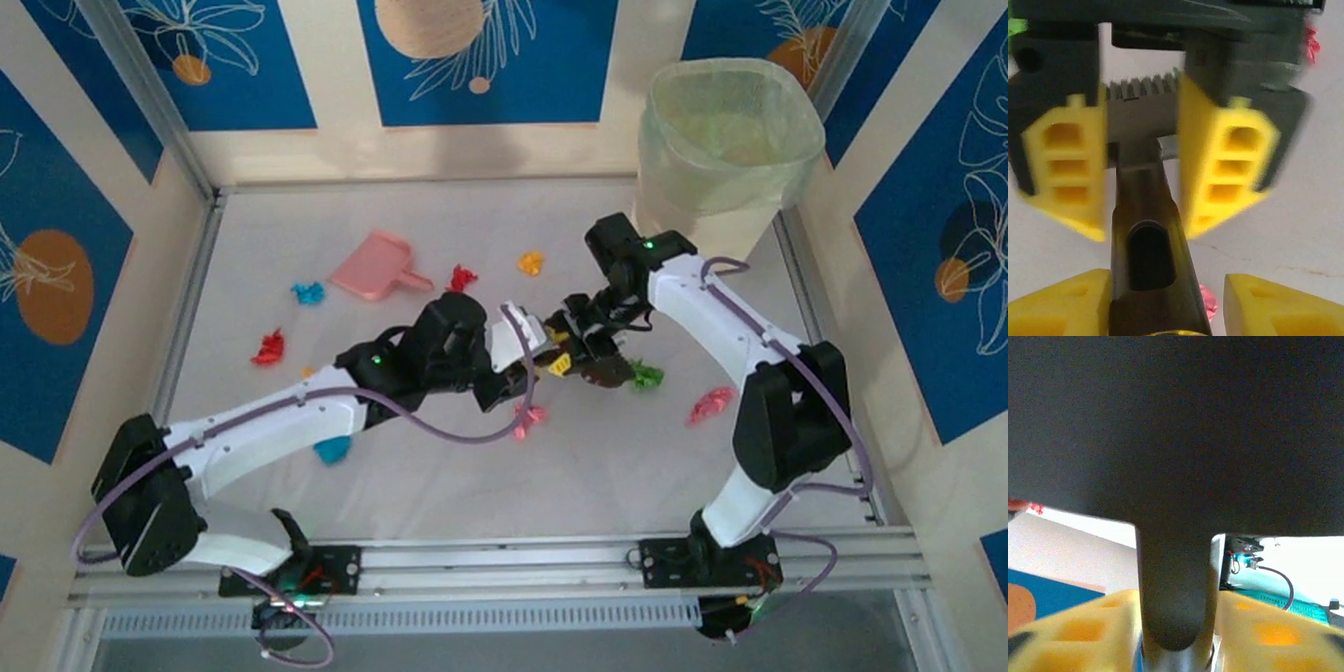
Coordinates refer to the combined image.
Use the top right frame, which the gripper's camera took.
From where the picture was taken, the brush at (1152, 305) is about 0.086 meters away.
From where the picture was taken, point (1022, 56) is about 0.086 meters away.
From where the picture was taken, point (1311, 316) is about 0.074 meters away.
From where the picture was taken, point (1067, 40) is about 0.084 meters away.
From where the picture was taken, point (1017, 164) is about 0.101 meters away.
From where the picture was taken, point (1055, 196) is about 0.112 meters away.
